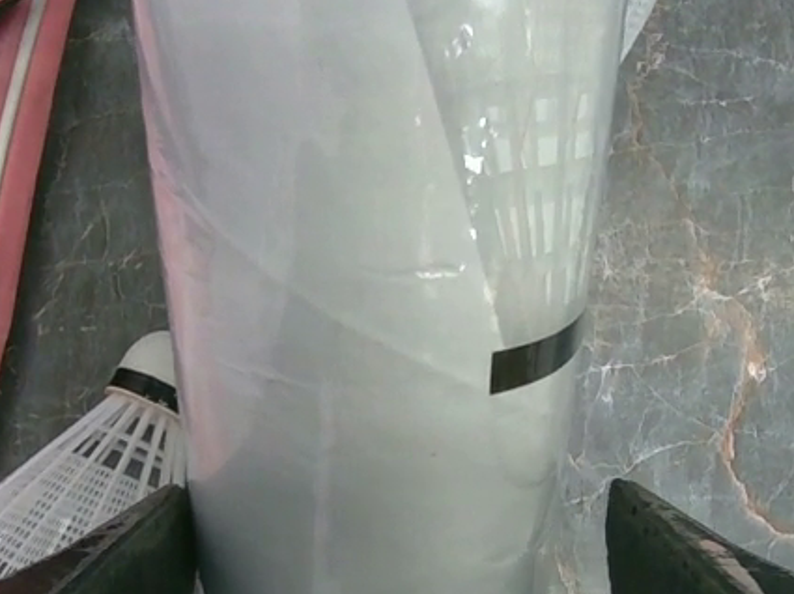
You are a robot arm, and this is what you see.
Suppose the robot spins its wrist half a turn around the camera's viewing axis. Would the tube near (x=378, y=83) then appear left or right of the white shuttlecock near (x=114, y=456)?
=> Left.
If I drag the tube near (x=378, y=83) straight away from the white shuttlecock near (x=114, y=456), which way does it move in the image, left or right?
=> Right.
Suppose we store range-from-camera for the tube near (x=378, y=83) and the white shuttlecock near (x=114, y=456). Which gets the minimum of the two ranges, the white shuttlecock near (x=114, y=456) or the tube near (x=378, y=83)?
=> The tube.
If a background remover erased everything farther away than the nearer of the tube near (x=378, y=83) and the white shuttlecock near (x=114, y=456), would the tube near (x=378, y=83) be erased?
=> No.
